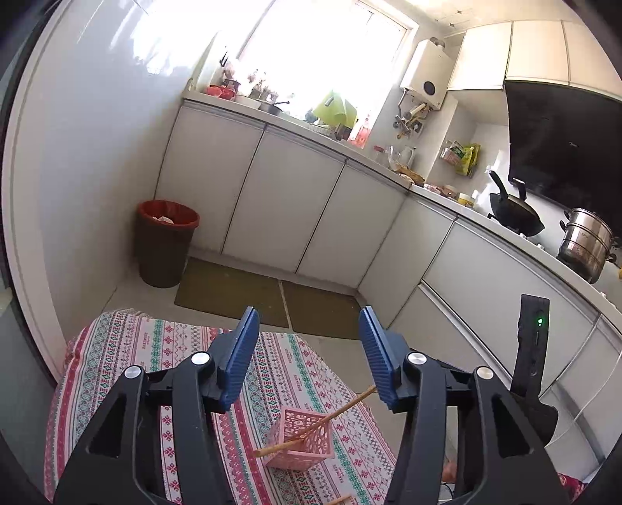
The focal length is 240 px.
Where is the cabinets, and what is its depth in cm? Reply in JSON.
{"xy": [288, 202], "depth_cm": 110.7}
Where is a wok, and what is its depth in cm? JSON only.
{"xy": [513, 212], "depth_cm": 76.4}
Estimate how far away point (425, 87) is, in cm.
129.6
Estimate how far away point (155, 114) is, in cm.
58.8
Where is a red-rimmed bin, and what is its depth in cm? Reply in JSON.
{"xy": [165, 245], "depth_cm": 77.8}
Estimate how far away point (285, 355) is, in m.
0.511
